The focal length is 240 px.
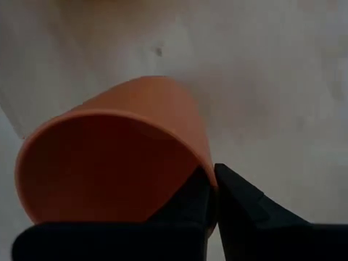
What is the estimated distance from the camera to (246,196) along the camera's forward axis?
70 mm

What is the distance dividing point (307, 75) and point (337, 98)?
0.03 m

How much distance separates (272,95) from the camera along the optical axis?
189 millimetres

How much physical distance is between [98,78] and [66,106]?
0.04m

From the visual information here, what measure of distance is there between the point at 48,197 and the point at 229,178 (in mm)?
78

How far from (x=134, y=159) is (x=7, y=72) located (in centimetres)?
14.2

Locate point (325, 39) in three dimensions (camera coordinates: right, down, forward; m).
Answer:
(0.120, -0.072, 0.177)

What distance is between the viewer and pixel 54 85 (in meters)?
0.20

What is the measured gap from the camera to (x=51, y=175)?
0.356 ft

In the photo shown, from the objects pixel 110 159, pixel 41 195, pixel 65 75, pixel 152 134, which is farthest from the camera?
pixel 65 75

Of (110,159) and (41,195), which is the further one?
(110,159)

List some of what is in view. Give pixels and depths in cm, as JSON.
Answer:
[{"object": "small orange cup", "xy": [112, 156], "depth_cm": 14.9}]

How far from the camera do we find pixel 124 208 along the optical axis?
12.7cm

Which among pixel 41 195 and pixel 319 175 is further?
pixel 319 175

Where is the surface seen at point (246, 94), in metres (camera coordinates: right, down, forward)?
(0.060, -0.030, 0.191)

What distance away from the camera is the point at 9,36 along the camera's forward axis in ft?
0.66

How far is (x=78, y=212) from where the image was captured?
11.3cm

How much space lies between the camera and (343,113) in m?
0.19
